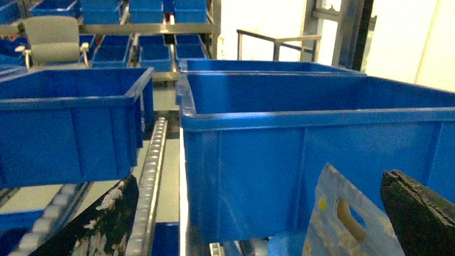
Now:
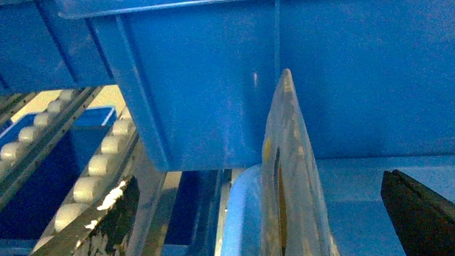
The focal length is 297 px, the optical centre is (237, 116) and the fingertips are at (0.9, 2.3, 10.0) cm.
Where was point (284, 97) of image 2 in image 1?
[334, 175]
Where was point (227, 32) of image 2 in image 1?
[275, 143]
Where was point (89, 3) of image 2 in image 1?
[208, 123]
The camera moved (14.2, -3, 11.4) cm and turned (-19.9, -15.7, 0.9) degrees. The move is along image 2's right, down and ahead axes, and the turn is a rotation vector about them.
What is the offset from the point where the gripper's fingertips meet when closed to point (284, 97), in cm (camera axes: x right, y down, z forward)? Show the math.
In image 1: (334, 175)
Lens distortion: small
With the camera's turn undone = (334, 175) rotated by (19.9, 15.7, -0.9) degrees = (435, 69)
Disparity in x = 435 − 284 = 151 px
Pixels from centre = 435 − 237 = 198 px
Depth = (focal length × move right − pixels from centre × move ahead) ÷ disparity = (297 × 14.2 − 198 × 11.4) ÷ 151 = (4217.4 − 2257.2) ÷ 151 = 1960.2 ÷ 151 = 13.0 cm
Right of the camera = (x − centre x) × depth ÷ focal length = (284 − 237) × 13.0 ÷ 297 = 2.1 cm
Down from the camera = (y − centre y) × depth ÷ focal length = (97 − 116) × 13.0 ÷ 297 = -0.8 cm
Offset = (right, down, depth) − fingertips = (2.1, -0.8, 13.0) − (0.9, 2.3, 10.0) = (1.2, -3.1, 3.0) cm
If I closed now, would that point be between the fingertips? no
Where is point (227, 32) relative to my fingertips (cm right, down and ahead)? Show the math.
In image 1: (275, 143)
Lens distortion: small
With the camera's turn undone = (275, 143) rotated by (19.9, 15.7, -0.9) degrees = (366, 34)
Disparity in x = 366 − 227 = 139 px
Pixels from centre = 366 − 237 = 129 px
Depth = (focal length × move right − pixels from centre × move ahead) ÷ disparity = (297 × 14.2 − 129 × 11.4) ÷ 139 = (4217.4 − 1470.6) ÷ 139 = 2746.8 ÷ 139 = 19.8 cm
Right of the camera = (x − centre x) × depth ÷ focal length = (227 − 237) × 19.8 ÷ 297 = -0.7 cm
Down from the camera = (y − centre y) × depth ÷ focal length = (32 − 116) × 19.8 ÷ 297 = -5.6 cm
Offset = (right, down, depth) − fingertips = (-0.7, -5.6, 19.8) − (0.9, 2.3, 10.0) = (-1.6, -7.9, 9.8) cm
If I closed now, would that point be between the fingertips? no
